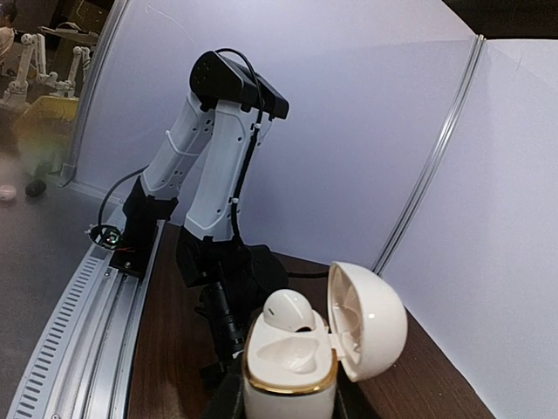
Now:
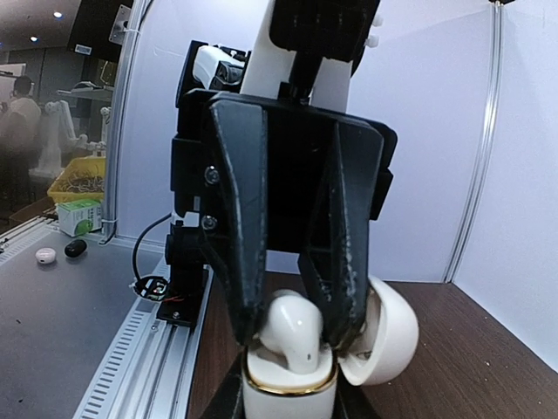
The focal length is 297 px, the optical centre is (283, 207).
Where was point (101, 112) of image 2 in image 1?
[73, 51]
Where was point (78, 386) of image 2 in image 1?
[36, 323]
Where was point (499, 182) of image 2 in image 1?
[440, 195]
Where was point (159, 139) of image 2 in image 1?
[132, 92]
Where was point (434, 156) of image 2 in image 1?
[385, 159]
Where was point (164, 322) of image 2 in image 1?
[116, 270]
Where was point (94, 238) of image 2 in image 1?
[53, 180]
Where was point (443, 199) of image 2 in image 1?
[385, 199]
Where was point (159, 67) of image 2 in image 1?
[148, 25]
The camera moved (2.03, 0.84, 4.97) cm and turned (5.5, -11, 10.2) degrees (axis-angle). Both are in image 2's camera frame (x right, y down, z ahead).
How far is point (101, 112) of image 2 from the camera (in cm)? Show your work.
Match in image 1: (73, 51)
Lens distortion: too large to triangulate
Depth ≈ 102.7 cm
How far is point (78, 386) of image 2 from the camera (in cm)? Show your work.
Match in image 1: (36, 323)
Lens distortion: too large to triangulate
Depth ≈ 25.8 cm
